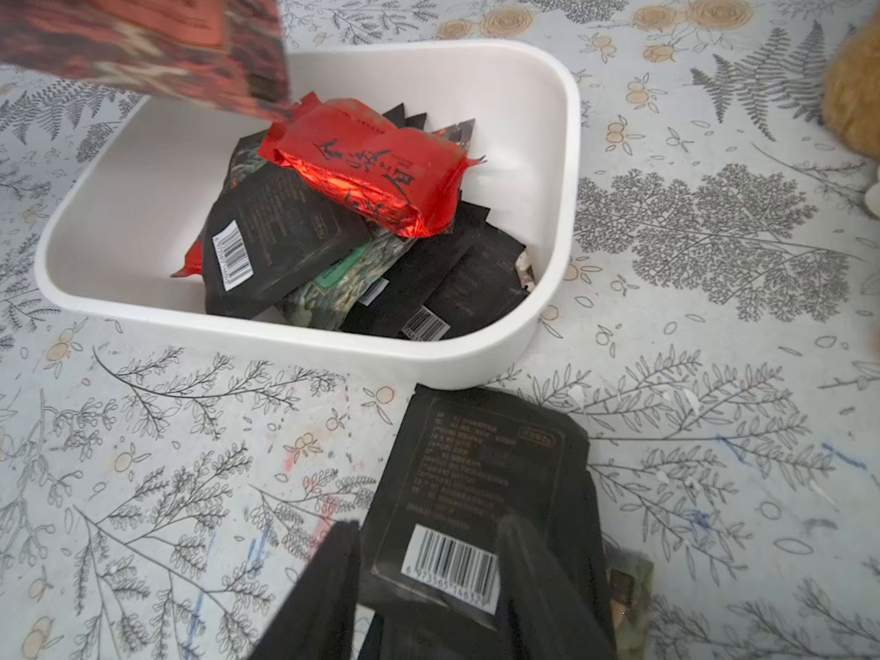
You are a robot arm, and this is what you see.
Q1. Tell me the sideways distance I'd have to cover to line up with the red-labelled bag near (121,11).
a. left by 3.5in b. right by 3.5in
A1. a

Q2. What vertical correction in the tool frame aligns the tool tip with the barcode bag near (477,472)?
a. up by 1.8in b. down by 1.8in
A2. b

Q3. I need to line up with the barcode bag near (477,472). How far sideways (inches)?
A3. Right by 0.7in.

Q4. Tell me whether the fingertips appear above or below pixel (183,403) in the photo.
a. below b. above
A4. a

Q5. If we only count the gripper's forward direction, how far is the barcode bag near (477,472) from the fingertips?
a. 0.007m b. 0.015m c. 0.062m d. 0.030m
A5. c

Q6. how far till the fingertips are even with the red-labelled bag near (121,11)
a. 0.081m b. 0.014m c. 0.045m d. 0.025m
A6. a

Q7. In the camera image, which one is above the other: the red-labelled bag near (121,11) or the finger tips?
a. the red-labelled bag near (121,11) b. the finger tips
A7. a

